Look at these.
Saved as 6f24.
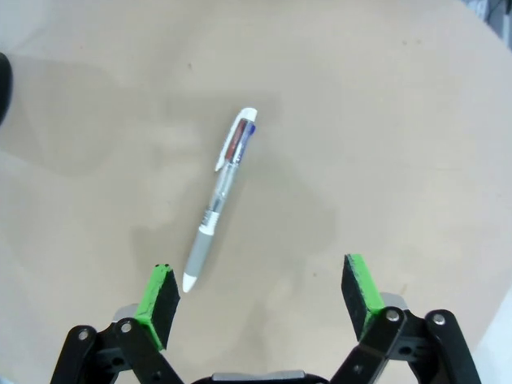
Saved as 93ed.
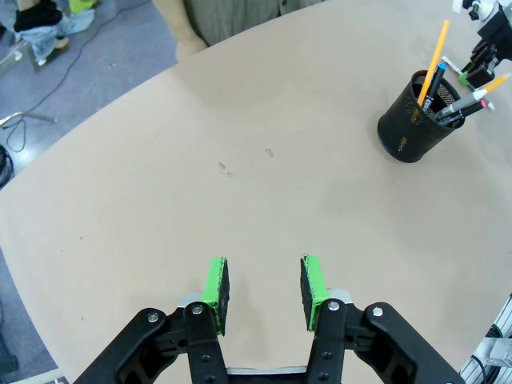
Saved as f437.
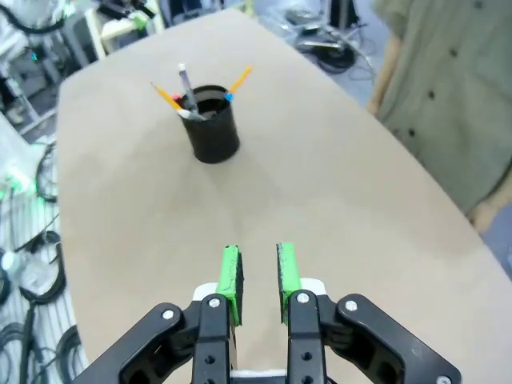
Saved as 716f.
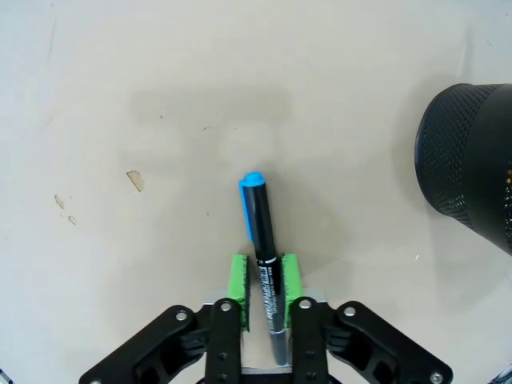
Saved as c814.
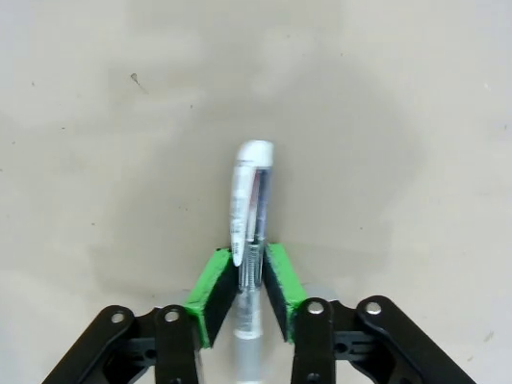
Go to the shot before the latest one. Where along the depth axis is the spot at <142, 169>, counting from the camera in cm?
14.5
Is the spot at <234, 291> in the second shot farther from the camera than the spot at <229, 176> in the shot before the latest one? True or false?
True.
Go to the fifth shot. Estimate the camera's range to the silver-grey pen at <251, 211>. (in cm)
13.3
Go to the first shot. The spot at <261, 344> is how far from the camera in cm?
23.4
